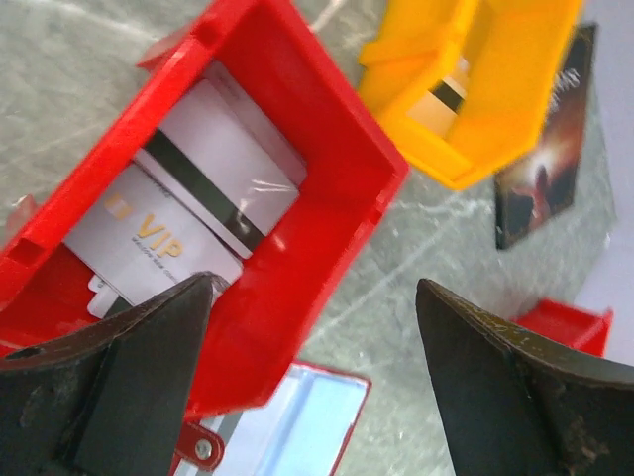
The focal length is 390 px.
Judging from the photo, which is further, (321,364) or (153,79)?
(321,364)

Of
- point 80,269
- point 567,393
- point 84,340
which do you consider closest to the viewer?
point 567,393

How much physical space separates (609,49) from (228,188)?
487 millimetres

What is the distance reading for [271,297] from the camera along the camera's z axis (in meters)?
0.206

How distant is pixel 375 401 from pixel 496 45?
1.050 feet

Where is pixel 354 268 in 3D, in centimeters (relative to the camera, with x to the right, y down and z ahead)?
(3.0, 2.2, 30.6)

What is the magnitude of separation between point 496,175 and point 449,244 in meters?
0.091

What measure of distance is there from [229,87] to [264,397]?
0.158 metres

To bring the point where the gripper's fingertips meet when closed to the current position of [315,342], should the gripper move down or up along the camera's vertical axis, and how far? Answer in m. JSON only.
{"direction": "down", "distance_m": 0.060}

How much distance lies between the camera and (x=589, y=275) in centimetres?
64.5

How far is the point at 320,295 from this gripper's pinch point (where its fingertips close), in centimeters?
3.7

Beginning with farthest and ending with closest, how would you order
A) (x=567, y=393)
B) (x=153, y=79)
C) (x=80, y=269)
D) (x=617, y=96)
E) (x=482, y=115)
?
(x=617, y=96), (x=482, y=115), (x=80, y=269), (x=153, y=79), (x=567, y=393)

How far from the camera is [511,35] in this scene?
0.293 meters

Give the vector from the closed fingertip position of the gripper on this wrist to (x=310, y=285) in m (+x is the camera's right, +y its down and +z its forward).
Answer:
(-0.004, 0.003, 0.043)

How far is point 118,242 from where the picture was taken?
187mm

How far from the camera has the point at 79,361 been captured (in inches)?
2.84

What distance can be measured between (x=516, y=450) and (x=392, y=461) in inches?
14.90

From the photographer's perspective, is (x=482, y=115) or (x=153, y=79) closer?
(x=153, y=79)

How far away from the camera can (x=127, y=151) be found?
12.4 cm

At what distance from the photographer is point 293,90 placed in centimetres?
18.2

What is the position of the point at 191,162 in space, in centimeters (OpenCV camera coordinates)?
(-6.4, -4.0, 19.8)

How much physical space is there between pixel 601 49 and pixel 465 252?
299 mm

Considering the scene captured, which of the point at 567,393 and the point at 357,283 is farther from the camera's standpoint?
the point at 357,283

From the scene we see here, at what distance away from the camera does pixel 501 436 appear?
0.082 metres

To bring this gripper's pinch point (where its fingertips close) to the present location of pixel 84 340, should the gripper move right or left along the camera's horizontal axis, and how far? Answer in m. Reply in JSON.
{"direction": "left", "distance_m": 0.053}

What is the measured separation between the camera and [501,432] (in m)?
0.082

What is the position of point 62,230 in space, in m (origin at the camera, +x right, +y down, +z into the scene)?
(-0.077, -0.003, 0.116)
